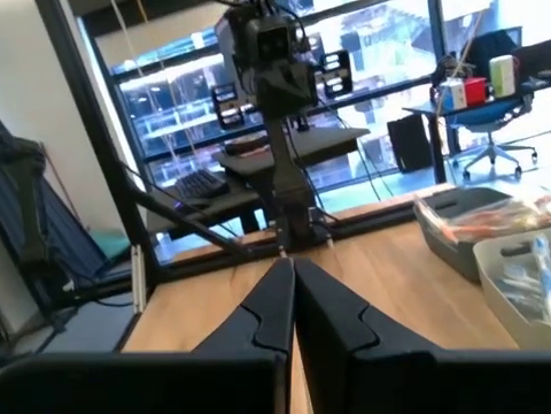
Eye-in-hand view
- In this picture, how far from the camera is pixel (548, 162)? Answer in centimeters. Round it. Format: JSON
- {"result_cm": 316}
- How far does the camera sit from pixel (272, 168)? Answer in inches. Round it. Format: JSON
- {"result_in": 45}
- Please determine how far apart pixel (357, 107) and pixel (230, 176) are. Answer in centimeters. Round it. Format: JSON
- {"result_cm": 273}
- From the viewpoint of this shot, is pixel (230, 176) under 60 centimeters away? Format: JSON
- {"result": false}
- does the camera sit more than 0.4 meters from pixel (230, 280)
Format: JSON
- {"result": true}
